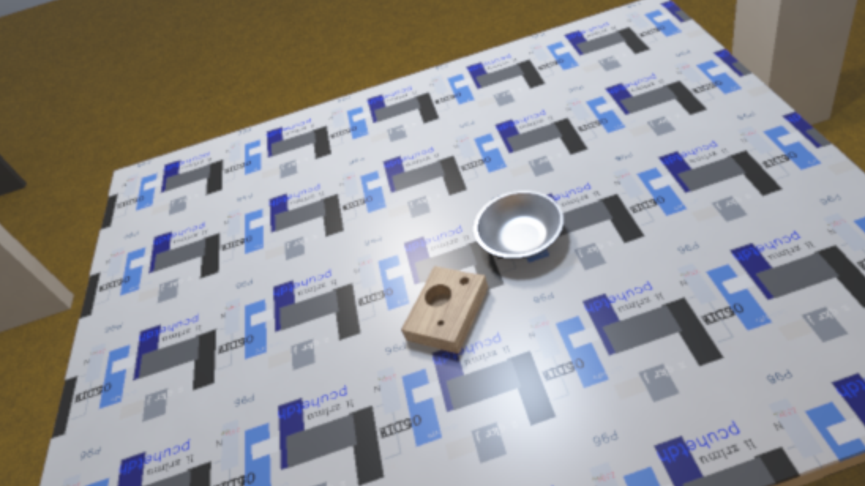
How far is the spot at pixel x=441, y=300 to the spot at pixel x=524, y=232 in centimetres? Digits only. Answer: 14.8
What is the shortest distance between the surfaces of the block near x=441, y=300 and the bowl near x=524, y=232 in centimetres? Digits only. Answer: 3.1
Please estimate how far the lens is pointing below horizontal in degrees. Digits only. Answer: 46
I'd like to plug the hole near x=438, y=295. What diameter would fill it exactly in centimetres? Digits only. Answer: 3.5
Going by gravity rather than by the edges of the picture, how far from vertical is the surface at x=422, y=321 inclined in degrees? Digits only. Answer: 90
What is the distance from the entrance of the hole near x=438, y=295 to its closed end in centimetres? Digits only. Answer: 2.1
